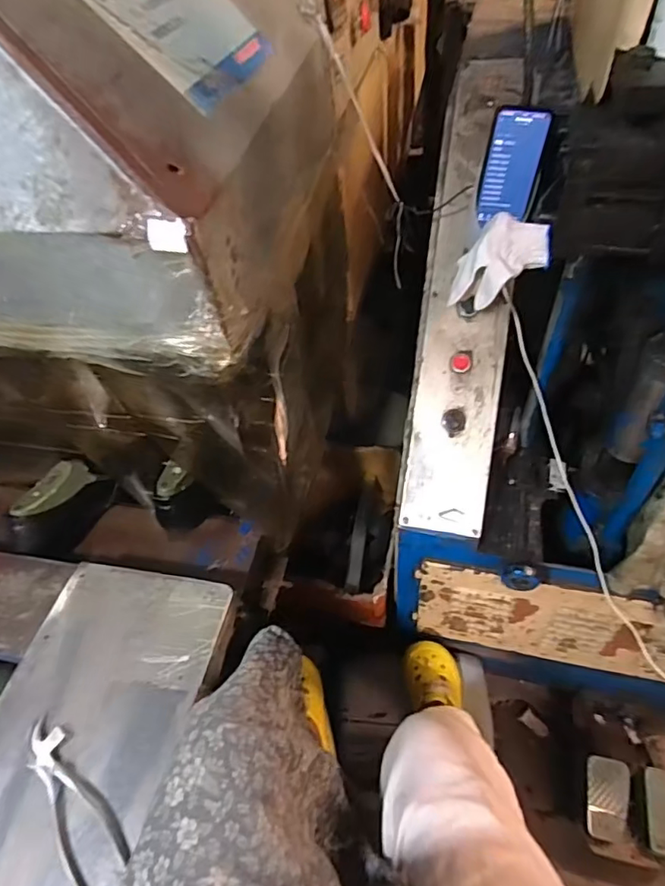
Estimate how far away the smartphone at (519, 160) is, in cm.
72.2
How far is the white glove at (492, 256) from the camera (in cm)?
65.7
